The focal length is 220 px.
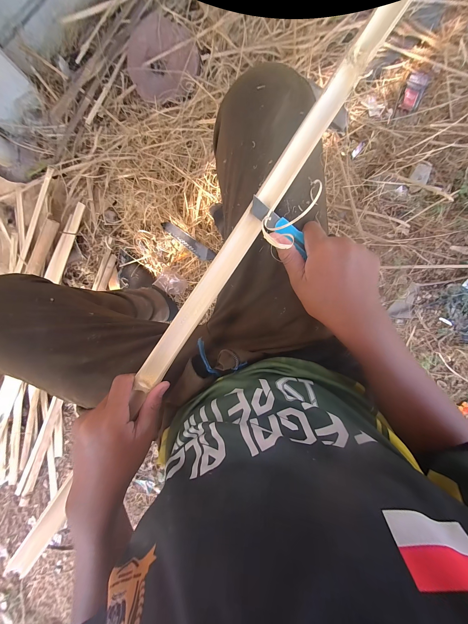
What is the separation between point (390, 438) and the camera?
0.794 feet

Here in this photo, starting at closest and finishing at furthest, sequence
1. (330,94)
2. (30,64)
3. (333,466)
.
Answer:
1. (333,466)
2. (330,94)
3. (30,64)

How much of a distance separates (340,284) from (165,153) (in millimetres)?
701

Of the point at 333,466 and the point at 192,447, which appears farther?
the point at 192,447

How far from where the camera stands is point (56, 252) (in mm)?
757

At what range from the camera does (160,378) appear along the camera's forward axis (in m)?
0.277

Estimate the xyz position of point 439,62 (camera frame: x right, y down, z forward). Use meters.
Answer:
(0.574, -0.695, 0.616)

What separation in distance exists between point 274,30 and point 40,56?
0.717 meters

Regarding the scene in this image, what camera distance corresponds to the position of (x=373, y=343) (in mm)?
243

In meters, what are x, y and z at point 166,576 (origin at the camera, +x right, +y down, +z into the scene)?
(-0.045, 0.174, 0.146)

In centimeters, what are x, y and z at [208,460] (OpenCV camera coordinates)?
(-2.5, 14.5, 21.5)

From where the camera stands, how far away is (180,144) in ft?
2.157

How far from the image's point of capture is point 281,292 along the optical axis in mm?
286

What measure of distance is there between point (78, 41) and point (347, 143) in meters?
0.924

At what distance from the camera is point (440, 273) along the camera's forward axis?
0.607 metres

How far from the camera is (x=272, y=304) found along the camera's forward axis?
0.296 metres

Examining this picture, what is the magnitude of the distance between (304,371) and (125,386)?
0.707 ft

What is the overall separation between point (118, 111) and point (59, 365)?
0.821 m

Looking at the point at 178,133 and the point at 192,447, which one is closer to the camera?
the point at 192,447

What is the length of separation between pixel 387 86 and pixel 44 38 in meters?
1.031

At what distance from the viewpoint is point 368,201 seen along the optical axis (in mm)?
638

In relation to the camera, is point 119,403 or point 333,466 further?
point 119,403

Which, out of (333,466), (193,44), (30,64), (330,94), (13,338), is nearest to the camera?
(333,466)
